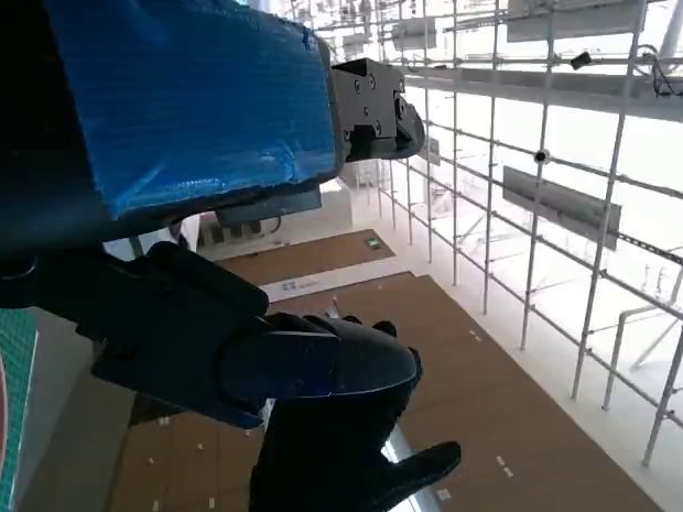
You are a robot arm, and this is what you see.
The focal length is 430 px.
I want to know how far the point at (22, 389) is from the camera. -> 0.45 m or so.
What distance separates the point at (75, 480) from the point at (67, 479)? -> I get 0.06 m.
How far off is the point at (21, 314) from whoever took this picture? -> Roughly 0.48 m from the viewpoint.
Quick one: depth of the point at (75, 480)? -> 1.92 m.
